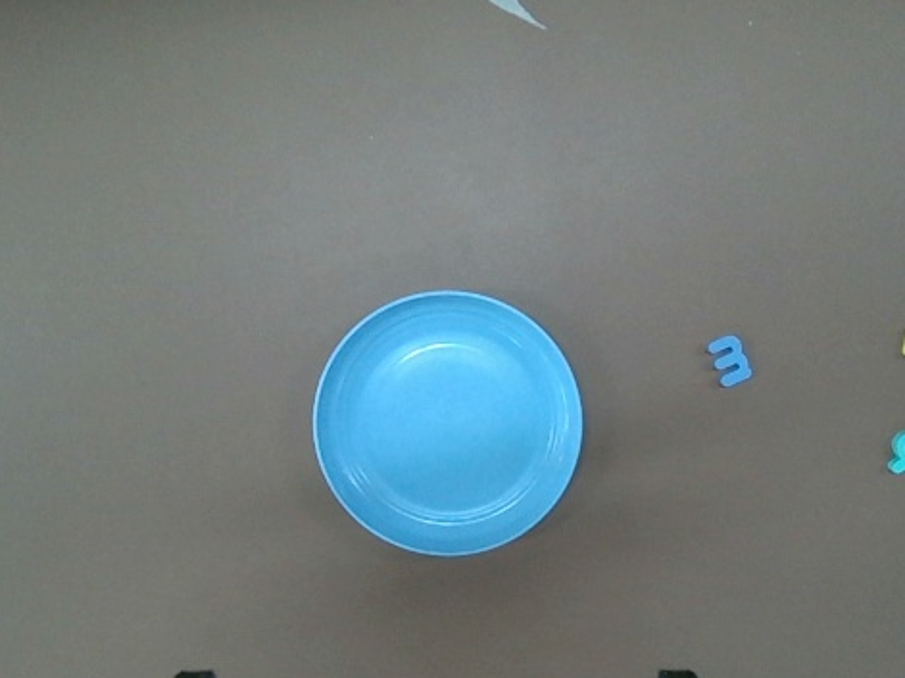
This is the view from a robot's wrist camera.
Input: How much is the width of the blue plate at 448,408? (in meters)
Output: 0.196 meters
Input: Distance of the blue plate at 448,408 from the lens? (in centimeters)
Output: 56.4 centimeters
